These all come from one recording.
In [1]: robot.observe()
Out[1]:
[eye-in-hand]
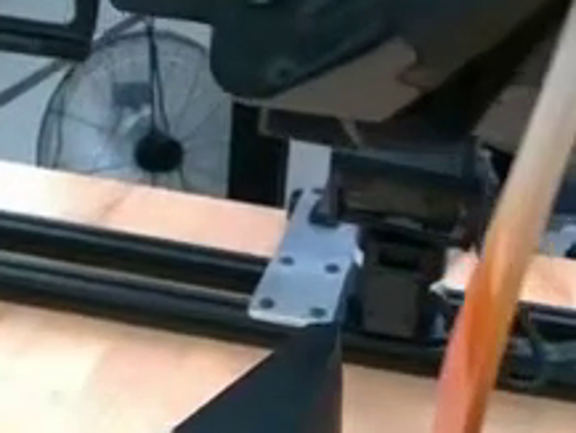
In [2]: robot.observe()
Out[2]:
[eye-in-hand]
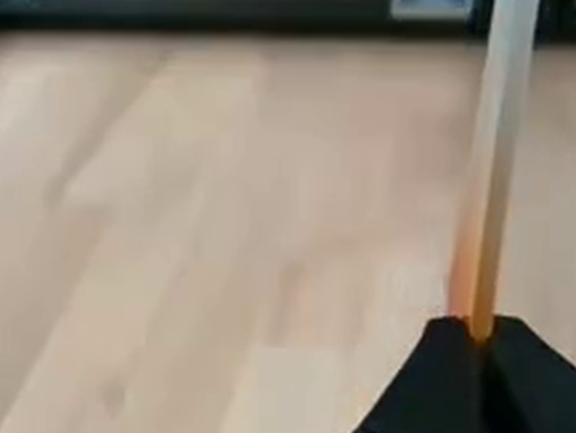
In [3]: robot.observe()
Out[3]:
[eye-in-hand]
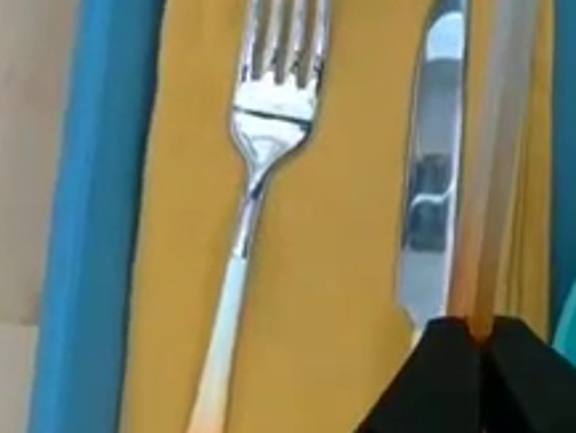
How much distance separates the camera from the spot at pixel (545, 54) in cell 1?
The depth is 10.9 cm.
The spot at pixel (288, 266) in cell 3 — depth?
That's 25.1 cm.
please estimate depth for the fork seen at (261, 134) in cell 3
I'd say 25.3 cm.
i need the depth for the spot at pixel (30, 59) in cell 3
Estimated at 28.1 cm.
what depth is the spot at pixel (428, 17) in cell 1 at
About 10.1 cm from the camera.
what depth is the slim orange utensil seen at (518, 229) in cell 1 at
It's 9.9 cm away.
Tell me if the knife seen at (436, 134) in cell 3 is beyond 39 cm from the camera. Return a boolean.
False
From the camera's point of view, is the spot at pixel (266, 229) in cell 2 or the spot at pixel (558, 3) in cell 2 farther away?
The spot at pixel (558, 3) in cell 2 sits farther back.
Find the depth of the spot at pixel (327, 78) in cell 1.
About 12.4 cm from the camera.
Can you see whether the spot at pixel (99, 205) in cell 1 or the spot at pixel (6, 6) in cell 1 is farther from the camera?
That would be the spot at pixel (99, 205) in cell 1.
